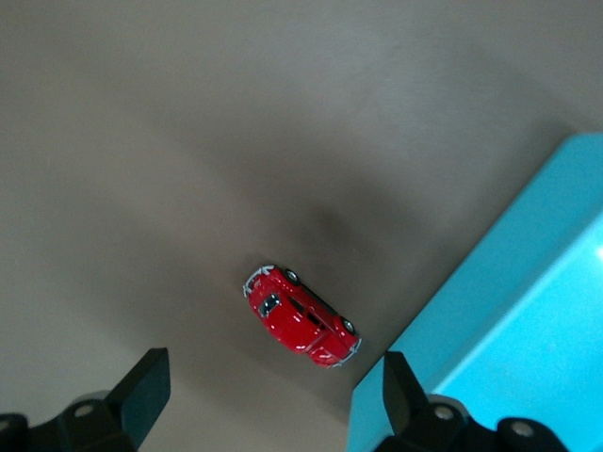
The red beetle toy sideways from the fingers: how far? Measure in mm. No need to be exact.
right: 11

